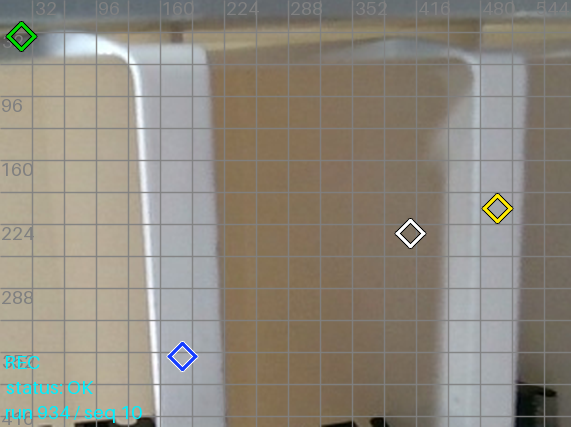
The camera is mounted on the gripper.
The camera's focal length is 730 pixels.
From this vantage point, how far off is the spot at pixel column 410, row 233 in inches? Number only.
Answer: 6.9
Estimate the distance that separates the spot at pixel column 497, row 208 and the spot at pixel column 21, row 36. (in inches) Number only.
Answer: 3.7
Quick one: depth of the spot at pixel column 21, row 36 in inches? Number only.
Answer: 4.5
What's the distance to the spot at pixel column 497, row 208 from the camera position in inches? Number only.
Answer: 5.7
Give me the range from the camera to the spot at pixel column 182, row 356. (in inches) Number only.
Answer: 4.6
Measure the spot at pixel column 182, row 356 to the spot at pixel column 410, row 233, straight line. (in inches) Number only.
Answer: 3.1
